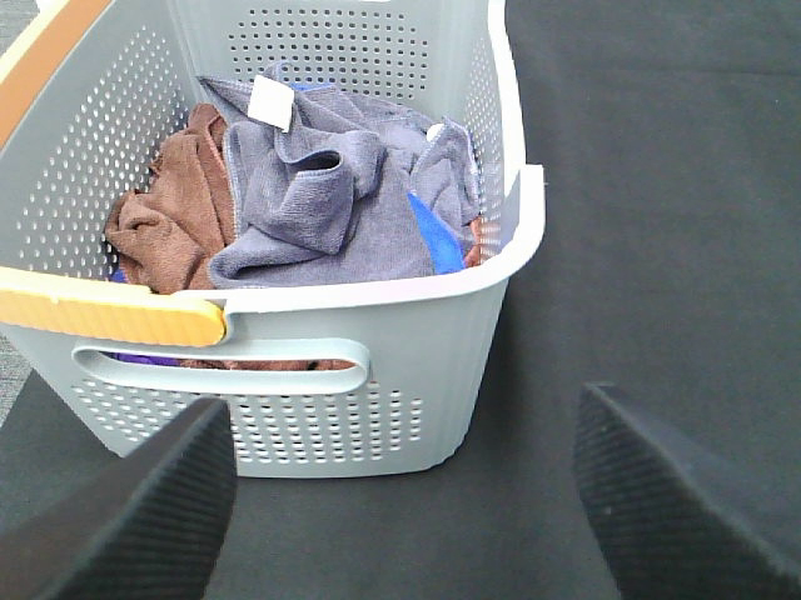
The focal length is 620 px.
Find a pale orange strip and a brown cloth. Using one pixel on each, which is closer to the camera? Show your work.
Pale orange strip: pixel (113, 319), depth ≈ 22.2 cm
Brown cloth: pixel (169, 205), depth ≈ 42.7 cm
Compare the depths: 22.2 < 42.7
Closer: pale orange strip
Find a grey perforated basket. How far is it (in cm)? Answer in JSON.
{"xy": [312, 425], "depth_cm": 30.7}
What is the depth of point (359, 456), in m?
0.344
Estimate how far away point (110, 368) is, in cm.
27.5
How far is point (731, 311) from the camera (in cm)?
45.6
